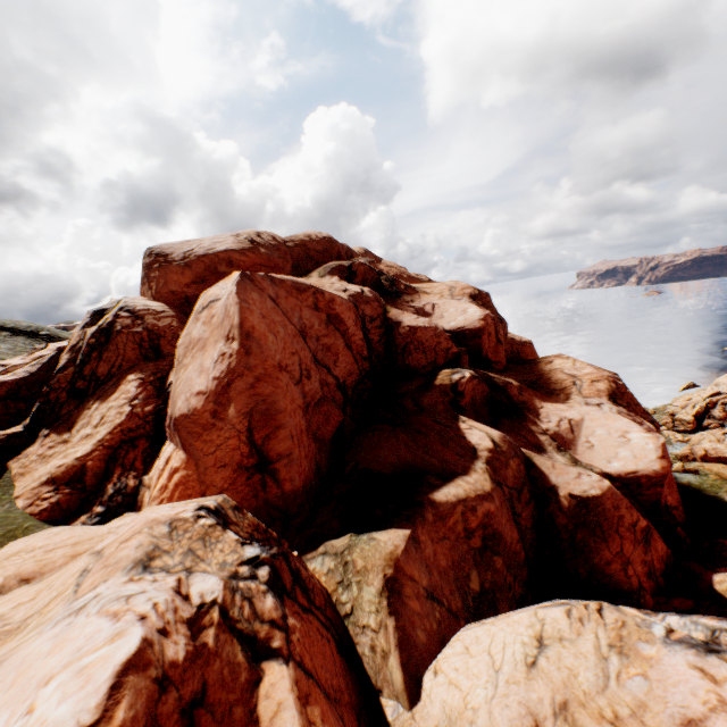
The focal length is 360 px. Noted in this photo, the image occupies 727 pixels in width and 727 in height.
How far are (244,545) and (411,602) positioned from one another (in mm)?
5193

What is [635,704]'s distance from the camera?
6582 mm

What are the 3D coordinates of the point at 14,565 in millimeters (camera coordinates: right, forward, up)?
(-12950, 13477, -7475)

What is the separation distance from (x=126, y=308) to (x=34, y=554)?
17903 millimetres

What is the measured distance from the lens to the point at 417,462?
18.4 metres

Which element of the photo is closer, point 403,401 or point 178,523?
point 178,523

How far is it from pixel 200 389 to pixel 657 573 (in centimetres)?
2656

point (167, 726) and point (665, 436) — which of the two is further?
point (665, 436)

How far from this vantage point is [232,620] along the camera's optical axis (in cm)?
710

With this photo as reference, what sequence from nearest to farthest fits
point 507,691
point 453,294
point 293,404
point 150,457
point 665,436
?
point 507,691 < point 293,404 < point 150,457 < point 453,294 < point 665,436

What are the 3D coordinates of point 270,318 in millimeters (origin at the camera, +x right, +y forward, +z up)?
(-4855, 19062, 2353)

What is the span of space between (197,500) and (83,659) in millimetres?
6830

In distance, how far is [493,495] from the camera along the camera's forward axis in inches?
653

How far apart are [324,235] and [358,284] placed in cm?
915

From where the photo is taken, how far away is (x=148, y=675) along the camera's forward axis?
198 inches

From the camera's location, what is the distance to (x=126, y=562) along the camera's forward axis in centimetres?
819

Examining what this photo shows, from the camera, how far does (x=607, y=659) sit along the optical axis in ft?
24.1

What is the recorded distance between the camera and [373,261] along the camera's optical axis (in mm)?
40156

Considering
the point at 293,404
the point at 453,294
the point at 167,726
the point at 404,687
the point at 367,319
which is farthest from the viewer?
the point at 453,294

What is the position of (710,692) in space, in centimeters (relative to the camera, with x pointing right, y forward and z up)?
(624, 653, -591)

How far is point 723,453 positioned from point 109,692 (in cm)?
5365

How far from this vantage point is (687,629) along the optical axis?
9.11 metres

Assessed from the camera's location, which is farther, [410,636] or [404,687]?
[410,636]
